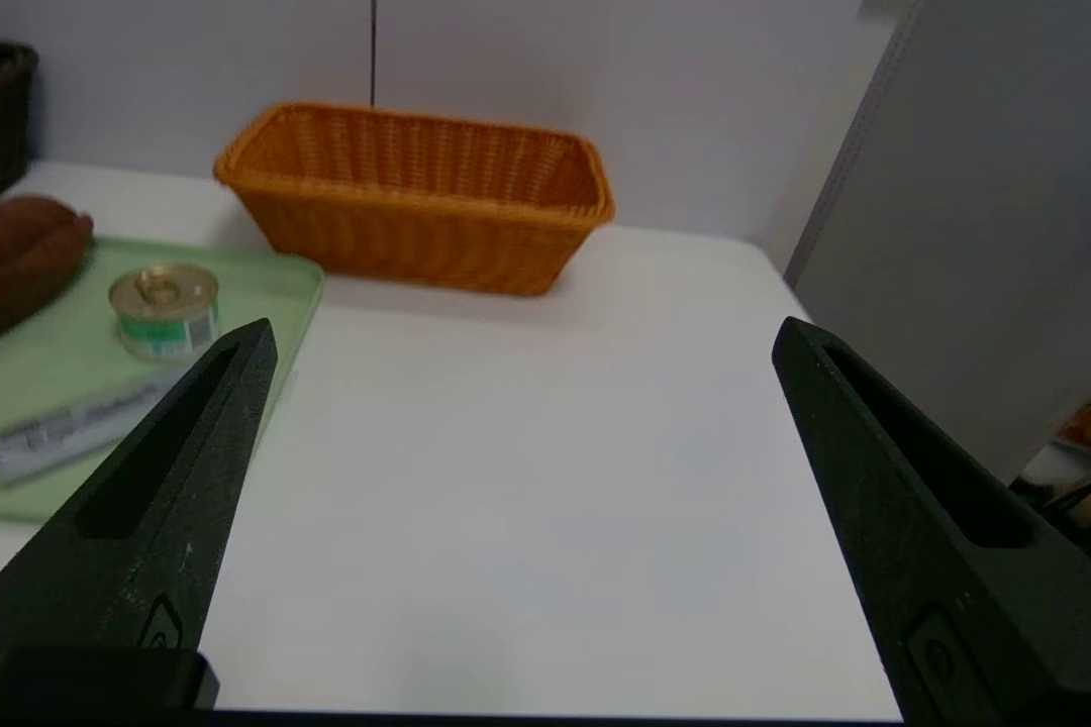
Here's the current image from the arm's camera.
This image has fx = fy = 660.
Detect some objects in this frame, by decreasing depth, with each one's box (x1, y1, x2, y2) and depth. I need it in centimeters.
- orange wicker basket: [215, 103, 614, 296], 44.5 cm
- small tin can: [109, 264, 220, 361], 39.7 cm

